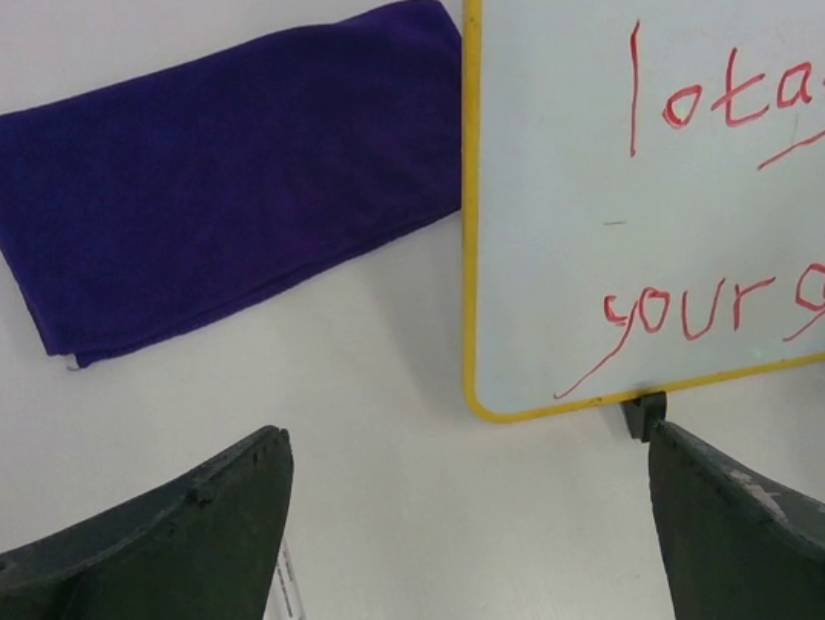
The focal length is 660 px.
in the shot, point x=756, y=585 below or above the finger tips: below
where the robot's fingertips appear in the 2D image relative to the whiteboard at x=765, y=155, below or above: below
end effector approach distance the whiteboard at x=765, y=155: 18.3 centimetres
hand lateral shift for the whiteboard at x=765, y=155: right: 13.6 centimetres
